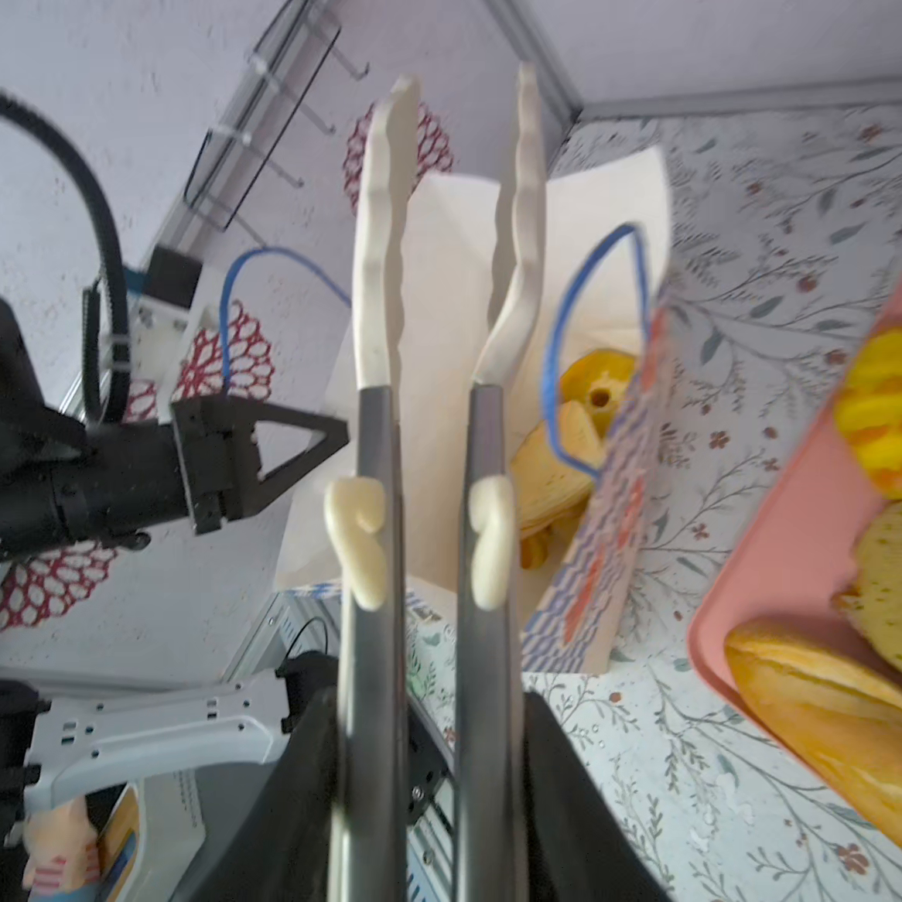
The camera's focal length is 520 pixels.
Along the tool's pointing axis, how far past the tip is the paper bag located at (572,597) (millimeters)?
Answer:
162
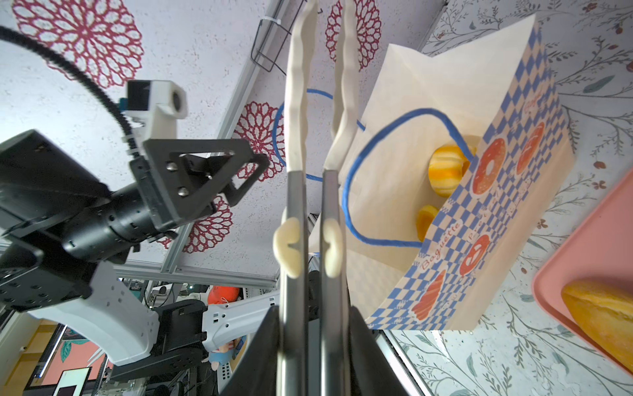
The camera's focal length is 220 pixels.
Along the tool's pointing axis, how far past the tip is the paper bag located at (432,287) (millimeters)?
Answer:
94
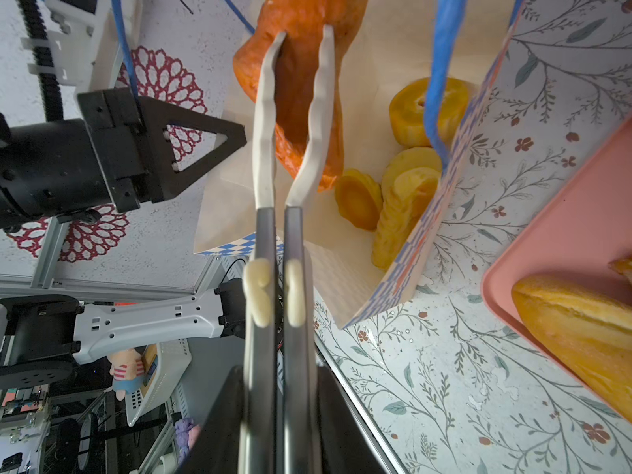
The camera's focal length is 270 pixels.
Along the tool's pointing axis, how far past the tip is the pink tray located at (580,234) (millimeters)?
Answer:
173
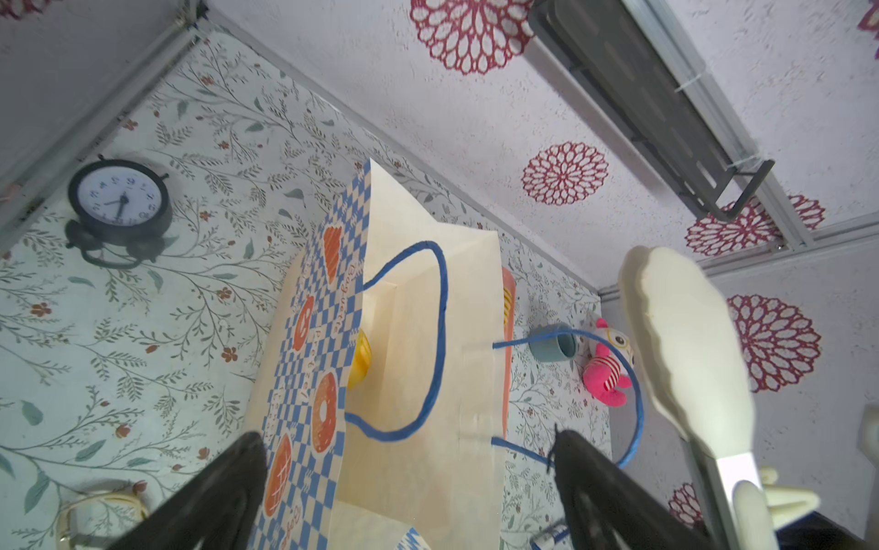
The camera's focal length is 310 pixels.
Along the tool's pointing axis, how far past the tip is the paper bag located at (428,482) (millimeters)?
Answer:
109
